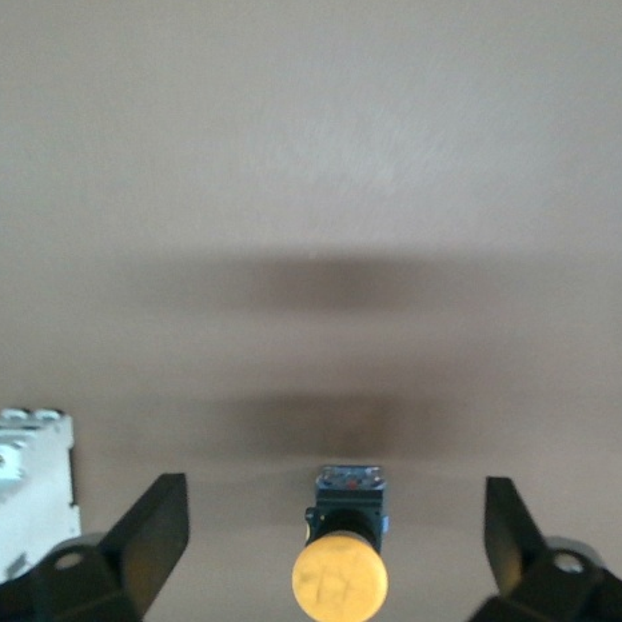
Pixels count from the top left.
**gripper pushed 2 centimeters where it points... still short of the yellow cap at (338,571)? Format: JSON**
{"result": true}

